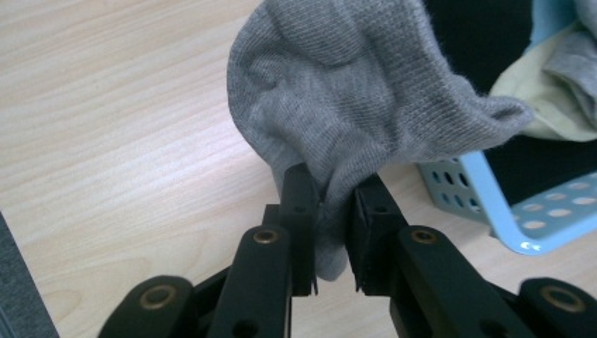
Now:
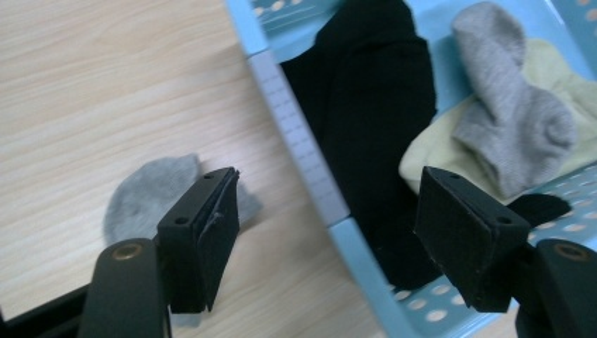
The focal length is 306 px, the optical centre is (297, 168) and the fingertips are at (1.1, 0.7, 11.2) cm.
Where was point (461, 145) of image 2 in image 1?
[552, 79]
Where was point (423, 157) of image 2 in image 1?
[511, 89]
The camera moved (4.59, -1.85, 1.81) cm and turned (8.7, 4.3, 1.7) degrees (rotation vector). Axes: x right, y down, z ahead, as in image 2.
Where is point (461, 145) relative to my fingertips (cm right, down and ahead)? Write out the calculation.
In image 1: (552, 79)
Lens distortion: small
Without the rotation = (552, 79) rotated by (-8.7, -4.3, -1.7) degrees = (506, 125)
Shift in x = 506 - 461 = 45 px
Pixels from centre = 506 - 297 = 209 px
Depth = (focal length · move right - pixels from centre · move ahead) / shift = (306 · 4.59 - 209 · 1.81) / 45 = (1404.54 - 378.29) / 45 = 1026.25 / 45 = 22.8 cm
Right of the camera = (x - centre x) · depth / focal length = (461 - 297) · 22.8 / 306 = 12.2 cm
Down from the camera = (y - centre y) · depth / focal length = (145 - 168) · 22.8 / 306 = -1.7 cm
Offset = (right, down, depth) - fingertips = (12.2, -1.7, 22.8) - (1.1, 0.7, 11.2) = (11.1, -2.4, 11.6) cm
If I closed now, would that point be between the fingertips? no
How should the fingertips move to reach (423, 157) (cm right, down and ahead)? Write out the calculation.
In image 1: (511, 89)
Lens distortion: small
Without the rotation = (511, 89) rotated by (-8.7, -4.3, -1.7) degrees = (472, 134)
Shift in x = 472 - 423 = 49 px
Pixels from centre = 472 - 297 = 175 px
Depth = (focal length · move right - pixels from centre · move ahead) / shift = (306 · 4.59 - 175 · 1.81) / 49 = (1404.54 - 316.75) / 49 = 1087.79 / 49 = 22.2 cm
Right of the camera = (x - centre x) · depth / focal length = (423 - 297) · 22.2 / 306 = 9.1 cm
Down from the camera = (y - centre y) · depth / focal length = (157 - 168) · 22.2 / 306 = -0.8 cm
Offset = (right, down, depth) - fingertips = (9.1, -0.8, 22.2) - (1.1, 0.7, 11.2) = (8.0, -1.5, 11.0) cm
If I closed now, would that point be between the fingertips? no
